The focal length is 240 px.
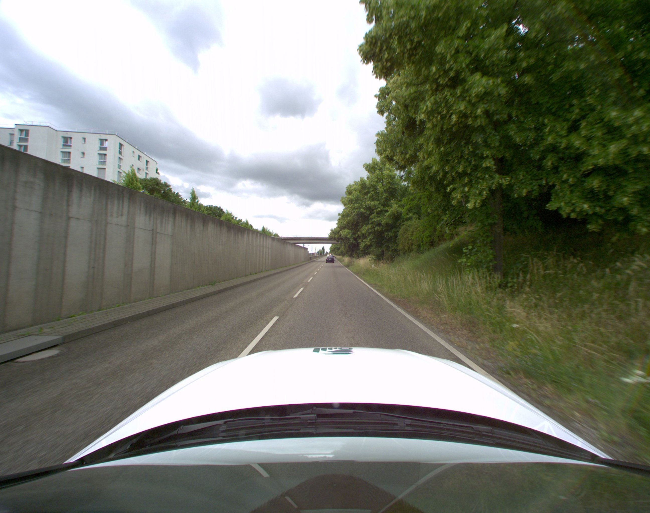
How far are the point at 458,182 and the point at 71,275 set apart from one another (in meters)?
9.02

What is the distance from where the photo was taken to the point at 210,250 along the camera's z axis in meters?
11.8

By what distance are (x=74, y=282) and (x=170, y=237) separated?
3549mm

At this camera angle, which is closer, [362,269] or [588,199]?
[588,199]

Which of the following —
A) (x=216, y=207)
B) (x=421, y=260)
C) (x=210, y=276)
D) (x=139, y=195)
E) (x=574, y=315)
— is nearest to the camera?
(x=574, y=315)

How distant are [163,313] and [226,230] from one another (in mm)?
7609

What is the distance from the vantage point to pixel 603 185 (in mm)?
4326

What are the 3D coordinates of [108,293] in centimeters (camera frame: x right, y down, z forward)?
(-585, 100, 643)

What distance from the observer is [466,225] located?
7520 millimetres

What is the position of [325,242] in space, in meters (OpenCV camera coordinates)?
(-1.04, -3.36, 68.27)

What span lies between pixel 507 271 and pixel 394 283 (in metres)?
5.82

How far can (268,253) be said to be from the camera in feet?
75.2

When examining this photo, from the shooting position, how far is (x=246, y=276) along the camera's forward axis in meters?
16.9

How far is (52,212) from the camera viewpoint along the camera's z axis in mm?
5087

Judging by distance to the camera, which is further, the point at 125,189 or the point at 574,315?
the point at 125,189

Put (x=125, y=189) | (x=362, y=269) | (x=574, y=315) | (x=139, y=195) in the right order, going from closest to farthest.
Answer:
(x=574, y=315) → (x=125, y=189) → (x=139, y=195) → (x=362, y=269)

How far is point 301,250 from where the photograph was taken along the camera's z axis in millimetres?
48852

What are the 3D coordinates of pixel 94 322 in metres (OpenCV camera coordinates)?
(-5.05, 1.43, 5.23)

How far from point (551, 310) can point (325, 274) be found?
16468 mm

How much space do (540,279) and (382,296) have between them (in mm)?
4715

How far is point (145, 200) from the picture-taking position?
7.65 metres

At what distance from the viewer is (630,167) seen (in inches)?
188

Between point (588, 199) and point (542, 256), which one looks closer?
point (588, 199)
